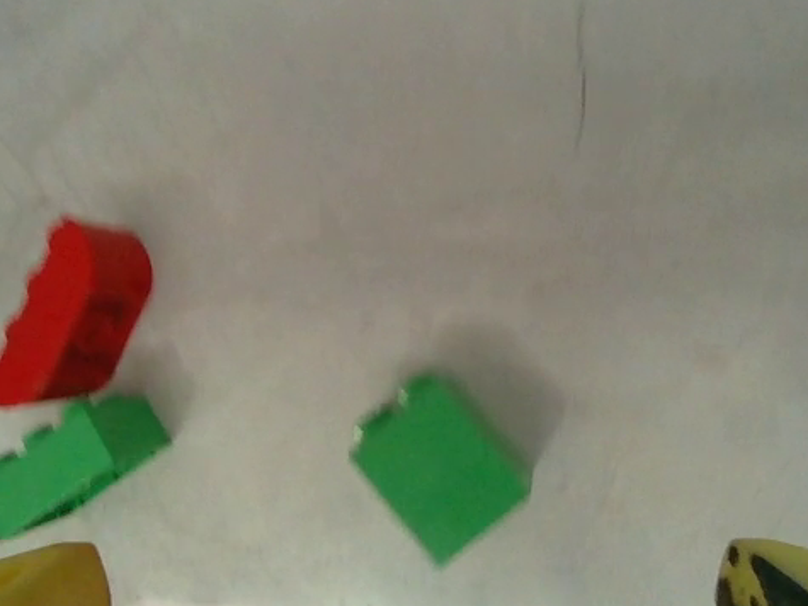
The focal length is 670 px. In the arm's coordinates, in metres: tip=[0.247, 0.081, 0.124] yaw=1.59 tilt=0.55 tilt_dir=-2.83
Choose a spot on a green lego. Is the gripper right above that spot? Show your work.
Green lego: at (444, 470)
Going straight down, the gripper lands at: (465, 479)
Gap right in the picture ≈ -0.005 m
Gap up in the picture ≈ 0.002 m
Picture right, in the arm's axes = (cos(yaw), sin(yaw)) = (cos(1.59), sin(1.59)) = (-0.019, 1.000)
Picture up, in the arm's axes = (-sin(yaw), cos(yaw)) = (-1.000, -0.019)
Move = gap right · picture right + gap up · picture up = -0.005 · (-0.019, 1.000) + 0.002 · (-1.000, -0.019) = (-0.002, -0.005) m
Target = tip + move = (0.247, 0.081) + (-0.002, -0.005) = (0.245, 0.076) m
Length of the move = √((-0.002)² + (-0.005)²) = 0.005 m
Lined up (within 0.02 m)? 0.005 < 0.02, so yes
